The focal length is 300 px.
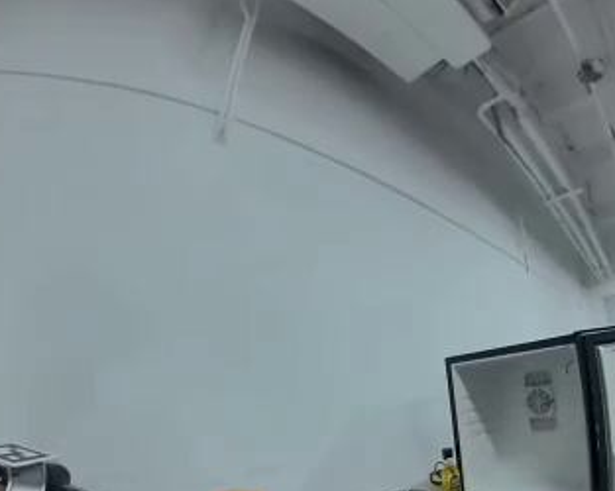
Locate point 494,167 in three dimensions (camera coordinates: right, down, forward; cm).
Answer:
(160.3, -80.6, 241.4)

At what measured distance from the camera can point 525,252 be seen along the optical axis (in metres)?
2.210

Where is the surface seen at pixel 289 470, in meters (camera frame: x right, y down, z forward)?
(-0.089, 0.591, 0.677)

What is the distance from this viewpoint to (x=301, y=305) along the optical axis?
93.2cm

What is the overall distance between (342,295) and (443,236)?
2.653ft

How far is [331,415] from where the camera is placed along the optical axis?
0.805 metres

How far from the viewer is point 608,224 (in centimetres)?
282.1

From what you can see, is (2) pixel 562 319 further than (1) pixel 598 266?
No

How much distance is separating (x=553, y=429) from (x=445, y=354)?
0.651m

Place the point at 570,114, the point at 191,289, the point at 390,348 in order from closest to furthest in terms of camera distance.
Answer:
the point at 191,289
the point at 390,348
the point at 570,114

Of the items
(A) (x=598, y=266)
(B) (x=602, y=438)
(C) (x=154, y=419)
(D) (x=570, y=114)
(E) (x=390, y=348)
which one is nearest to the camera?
(B) (x=602, y=438)

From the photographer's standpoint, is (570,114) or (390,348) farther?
(570,114)

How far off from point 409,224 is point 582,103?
2.315 m

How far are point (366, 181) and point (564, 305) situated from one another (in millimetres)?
3065

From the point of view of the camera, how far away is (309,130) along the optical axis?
4.182ft

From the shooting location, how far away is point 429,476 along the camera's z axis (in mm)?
841

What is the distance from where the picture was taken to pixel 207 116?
3.425ft

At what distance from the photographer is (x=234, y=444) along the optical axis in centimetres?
65.8

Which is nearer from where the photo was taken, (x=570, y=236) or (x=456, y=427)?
(x=456, y=427)

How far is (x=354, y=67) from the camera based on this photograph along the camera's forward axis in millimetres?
1682

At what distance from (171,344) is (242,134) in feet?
2.341

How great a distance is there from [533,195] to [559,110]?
38.79 inches

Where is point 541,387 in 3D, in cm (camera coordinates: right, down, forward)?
(65.2, 37.8, 59.4)
